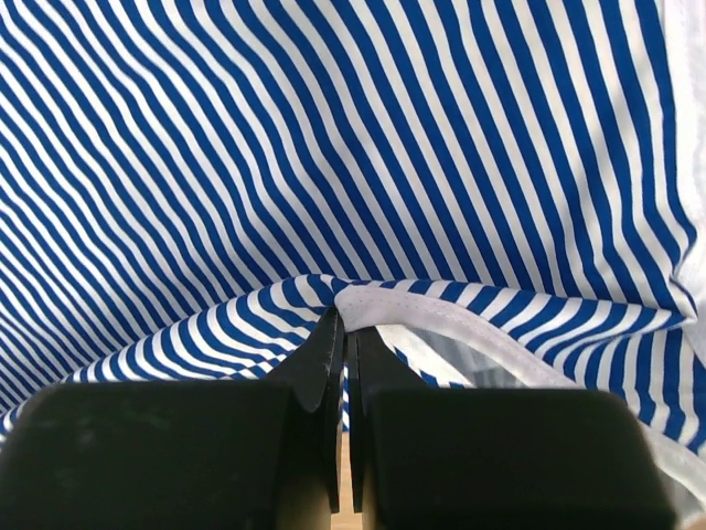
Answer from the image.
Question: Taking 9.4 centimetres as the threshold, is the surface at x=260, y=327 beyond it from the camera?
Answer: yes

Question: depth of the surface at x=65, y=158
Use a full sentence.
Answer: Judging by eye, the surface at x=65, y=158 is 19.2 centimetres from the camera.

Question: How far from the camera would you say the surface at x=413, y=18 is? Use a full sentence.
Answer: The distance from the camera to the surface at x=413, y=18 comes out to 15.8 centimetres.

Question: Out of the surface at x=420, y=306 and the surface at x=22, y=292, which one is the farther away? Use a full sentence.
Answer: In terms of distance to the camera, between the surface at x=420, y=306 and the surface at x=22, y=292 the larger belongs to the surface at x=22, y=292.

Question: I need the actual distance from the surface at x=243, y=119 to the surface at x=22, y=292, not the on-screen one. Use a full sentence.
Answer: The estimated distance from the surface at x=22, y=292 to the surface at x=243, y=119 is 15.9 centimetres.

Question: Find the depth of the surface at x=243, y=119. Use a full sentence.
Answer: In camera coordinates, the surface at x=243, y=119 has a depth of 18.3 centimetres.

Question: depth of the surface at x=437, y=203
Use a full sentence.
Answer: Seen from the camera, the surface at x=437, y=203 lies at a depth of 18.9 centimetres.

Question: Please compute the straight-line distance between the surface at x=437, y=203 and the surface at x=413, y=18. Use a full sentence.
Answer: The 3D distance between the surface at x=437, y=203 and the surface at x=413, y=18 comes to 7.3 centimetres.

